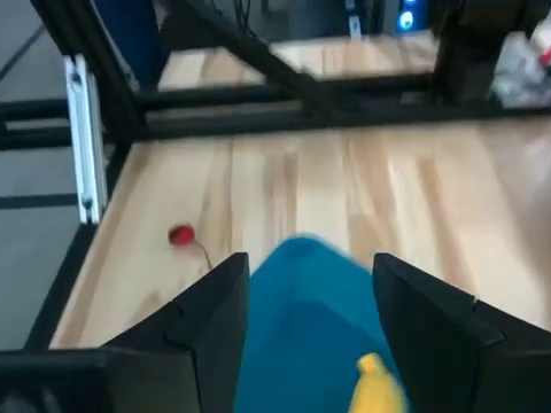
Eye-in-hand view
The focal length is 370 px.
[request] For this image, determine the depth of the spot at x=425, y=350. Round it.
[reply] 3 inches.
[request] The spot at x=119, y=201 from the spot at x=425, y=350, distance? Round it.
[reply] 14 inches.
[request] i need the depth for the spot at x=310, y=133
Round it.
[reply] 16 inches.
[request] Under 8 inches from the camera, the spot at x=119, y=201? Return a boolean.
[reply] False
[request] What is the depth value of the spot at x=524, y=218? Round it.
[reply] 12 inches.
